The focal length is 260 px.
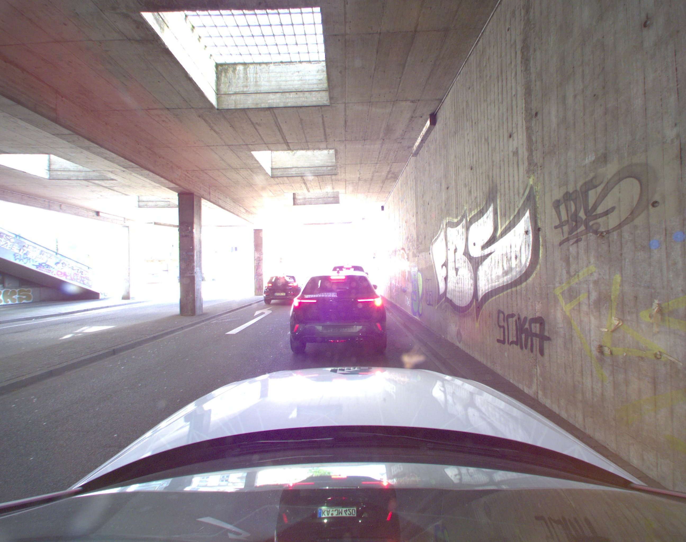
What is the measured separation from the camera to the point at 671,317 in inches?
64.5

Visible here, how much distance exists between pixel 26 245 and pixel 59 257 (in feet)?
4.76

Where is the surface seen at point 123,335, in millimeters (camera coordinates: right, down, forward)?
(-5078, 1482, 5814)

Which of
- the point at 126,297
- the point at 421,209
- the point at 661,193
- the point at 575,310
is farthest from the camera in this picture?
the point at 126,297

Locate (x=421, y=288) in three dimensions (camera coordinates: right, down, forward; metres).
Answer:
(2.02, 0.51, 7.01)

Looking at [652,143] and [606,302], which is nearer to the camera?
[652,143]

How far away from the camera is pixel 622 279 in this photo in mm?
1911

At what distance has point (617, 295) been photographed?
194 centimetres

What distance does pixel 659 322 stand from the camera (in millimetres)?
1685

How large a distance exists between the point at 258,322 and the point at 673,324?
7826 millimetres

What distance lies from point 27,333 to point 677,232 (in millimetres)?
12089

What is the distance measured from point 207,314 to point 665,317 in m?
9.83

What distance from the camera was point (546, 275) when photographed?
264cm

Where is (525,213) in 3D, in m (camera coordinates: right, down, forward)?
(2.01, -0.62, 2.90)

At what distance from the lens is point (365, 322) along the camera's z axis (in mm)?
4560

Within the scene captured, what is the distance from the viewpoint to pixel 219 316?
8864mm

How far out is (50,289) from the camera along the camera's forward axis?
47.9 feet

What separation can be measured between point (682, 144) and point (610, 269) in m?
0.87

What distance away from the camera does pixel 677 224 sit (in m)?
1.59

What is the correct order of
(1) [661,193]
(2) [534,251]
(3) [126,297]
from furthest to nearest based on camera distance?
(3) [126,297]
(2) [534,251]
(1) [661,193]

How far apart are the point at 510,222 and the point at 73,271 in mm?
20277

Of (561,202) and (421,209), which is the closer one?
(561,202)

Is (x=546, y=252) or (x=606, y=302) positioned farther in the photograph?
(x=546, y=252)
